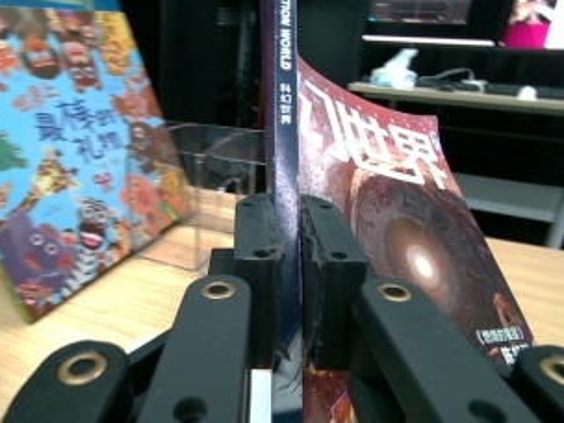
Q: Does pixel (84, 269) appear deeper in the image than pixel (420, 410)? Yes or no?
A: Yes.
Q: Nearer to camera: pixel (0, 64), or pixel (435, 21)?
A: Pixel (0, 64).
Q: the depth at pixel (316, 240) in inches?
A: 3.3 inches.
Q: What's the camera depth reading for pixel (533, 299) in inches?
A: 16.5 inches.
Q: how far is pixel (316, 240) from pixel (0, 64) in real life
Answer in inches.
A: 14.7 inches.
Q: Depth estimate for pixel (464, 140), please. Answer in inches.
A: 73.3 inches.
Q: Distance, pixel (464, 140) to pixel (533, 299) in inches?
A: 63.1 inches.
